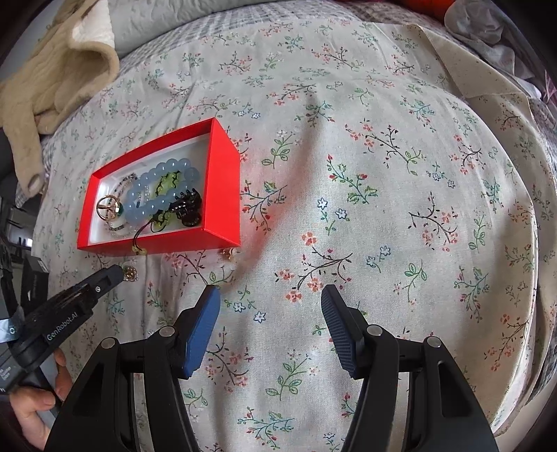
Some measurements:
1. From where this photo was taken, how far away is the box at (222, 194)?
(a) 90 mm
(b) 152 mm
b
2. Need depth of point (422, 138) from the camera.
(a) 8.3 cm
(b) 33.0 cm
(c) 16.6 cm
c
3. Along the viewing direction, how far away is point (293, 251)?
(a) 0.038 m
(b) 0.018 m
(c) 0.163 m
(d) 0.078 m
c
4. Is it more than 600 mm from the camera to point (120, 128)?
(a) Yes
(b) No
b
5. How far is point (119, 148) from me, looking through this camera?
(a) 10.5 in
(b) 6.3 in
a
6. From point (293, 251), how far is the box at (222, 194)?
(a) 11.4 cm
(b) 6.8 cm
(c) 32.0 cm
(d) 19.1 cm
b
